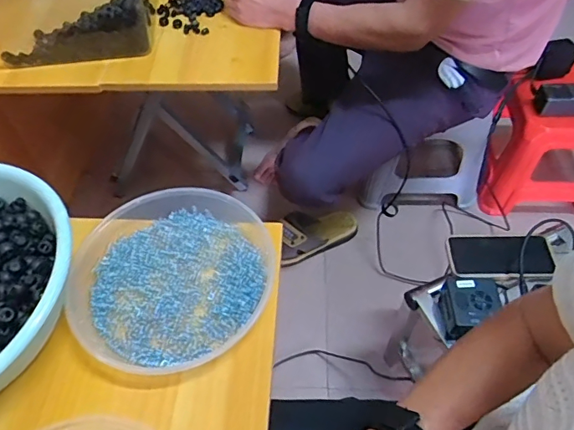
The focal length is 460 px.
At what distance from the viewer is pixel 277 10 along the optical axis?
81.7cm

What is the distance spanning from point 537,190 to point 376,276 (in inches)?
17.13

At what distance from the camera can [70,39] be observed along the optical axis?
0.774 m

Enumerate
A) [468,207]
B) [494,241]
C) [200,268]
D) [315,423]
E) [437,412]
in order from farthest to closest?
[468,207]
[494,241]
[200,268]
[315,423]
[437,412]

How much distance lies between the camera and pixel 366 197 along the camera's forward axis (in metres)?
1.165

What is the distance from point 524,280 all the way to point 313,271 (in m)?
0.471

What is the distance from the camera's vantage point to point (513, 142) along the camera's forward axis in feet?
3.313

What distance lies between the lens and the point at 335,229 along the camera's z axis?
113.2cm

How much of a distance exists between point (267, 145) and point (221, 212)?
79.1cm

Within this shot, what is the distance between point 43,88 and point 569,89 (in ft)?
3.324

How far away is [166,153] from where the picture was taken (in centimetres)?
131.2

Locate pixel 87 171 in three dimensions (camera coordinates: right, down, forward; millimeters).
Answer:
(-516, -111, 1201)

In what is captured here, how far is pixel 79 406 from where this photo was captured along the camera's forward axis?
470mm

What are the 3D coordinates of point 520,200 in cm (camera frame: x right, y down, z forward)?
(56.8, -3.6, 113.2)

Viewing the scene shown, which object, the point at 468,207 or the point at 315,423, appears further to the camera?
the point at 468,207

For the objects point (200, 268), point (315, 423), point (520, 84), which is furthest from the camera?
point (520, 84)

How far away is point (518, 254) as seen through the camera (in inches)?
29.74

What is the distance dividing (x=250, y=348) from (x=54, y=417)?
8.11 inches

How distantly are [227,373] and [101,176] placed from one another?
0.894 meters

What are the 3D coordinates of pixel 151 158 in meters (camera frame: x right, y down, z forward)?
(-0.376, -0.156, 1.285)

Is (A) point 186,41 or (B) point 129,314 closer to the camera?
(B) point 129,314

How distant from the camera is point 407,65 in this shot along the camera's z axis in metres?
0.869
